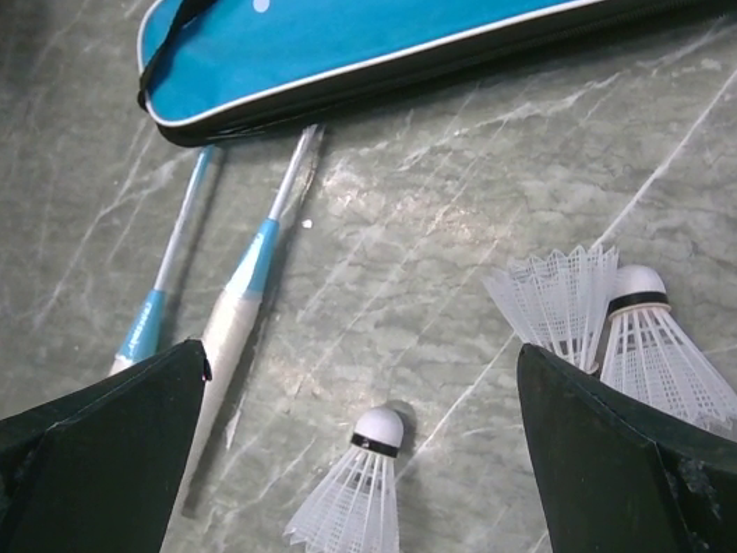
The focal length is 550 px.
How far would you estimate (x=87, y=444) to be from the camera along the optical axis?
92 millimetres

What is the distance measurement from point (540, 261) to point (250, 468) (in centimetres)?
21.6

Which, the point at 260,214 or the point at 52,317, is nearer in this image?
the point at 260,214

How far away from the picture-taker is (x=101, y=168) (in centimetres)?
41.3

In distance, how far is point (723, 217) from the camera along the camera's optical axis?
10.14 inches

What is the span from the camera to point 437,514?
297mm

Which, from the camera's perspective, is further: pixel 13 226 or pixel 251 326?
pixel 13 226

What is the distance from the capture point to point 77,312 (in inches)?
16.15

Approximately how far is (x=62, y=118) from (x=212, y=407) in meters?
0.268

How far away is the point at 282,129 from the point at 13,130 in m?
0.272

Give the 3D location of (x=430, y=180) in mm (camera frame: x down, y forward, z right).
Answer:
(-54, 314, 36)

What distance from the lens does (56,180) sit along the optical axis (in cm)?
43.0

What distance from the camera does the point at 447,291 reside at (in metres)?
0.305

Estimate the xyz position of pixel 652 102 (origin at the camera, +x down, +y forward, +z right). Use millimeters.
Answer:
(-88, 273, 143)

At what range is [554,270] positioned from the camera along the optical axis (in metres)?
0.281

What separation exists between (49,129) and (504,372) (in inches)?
15.52

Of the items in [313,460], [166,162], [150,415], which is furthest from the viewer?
[166,162]

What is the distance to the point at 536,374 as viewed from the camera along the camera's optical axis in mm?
131

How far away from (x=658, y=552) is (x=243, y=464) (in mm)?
309

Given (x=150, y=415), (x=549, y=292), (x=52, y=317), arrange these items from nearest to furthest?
(x=150, y=415) < (x=549, y=292) < (x=52, y=317)

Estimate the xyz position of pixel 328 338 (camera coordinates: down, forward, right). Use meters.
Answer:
(0.037, 0.330, -0.024)

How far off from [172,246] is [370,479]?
196 mm

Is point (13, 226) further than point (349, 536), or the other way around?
point (13, 226)
